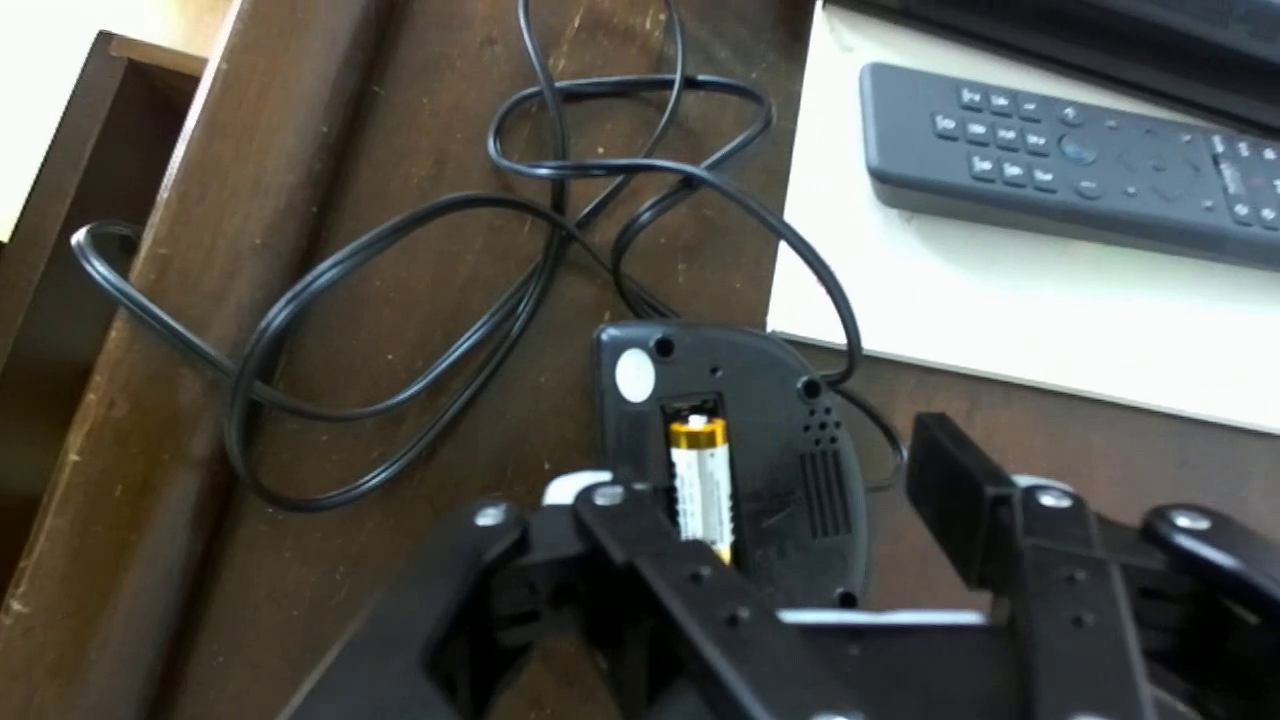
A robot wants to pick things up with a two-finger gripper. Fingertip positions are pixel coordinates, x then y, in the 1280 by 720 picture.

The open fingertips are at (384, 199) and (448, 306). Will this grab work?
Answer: Yes

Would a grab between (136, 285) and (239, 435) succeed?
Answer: No

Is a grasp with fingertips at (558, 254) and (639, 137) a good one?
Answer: Yes

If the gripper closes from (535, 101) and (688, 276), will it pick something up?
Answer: Yes

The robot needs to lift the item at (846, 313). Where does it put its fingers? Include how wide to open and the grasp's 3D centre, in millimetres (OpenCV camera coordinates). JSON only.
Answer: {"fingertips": [[779, 317], [834, 239]], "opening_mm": 30, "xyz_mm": [49, -26, 222]}

